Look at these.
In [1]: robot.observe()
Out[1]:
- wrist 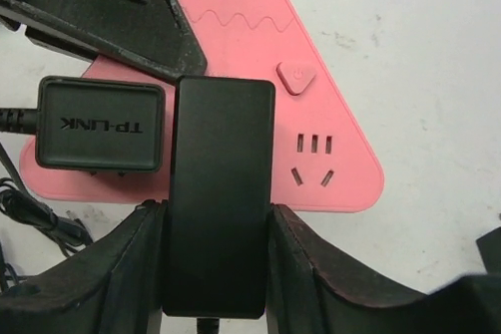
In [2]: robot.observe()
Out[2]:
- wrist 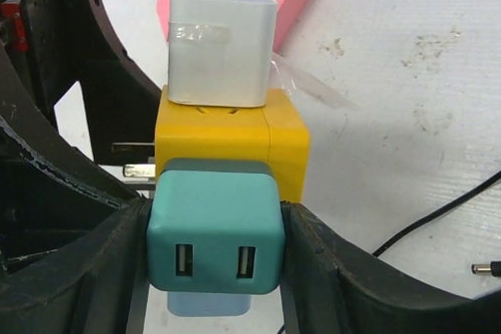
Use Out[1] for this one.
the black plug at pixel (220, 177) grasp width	2.9 centimetres.
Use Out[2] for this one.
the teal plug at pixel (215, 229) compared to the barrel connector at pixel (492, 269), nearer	The teal plug.
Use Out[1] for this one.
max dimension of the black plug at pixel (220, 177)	6.9 centimetres.
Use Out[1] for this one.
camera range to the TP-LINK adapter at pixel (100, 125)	12.3 centimetres.
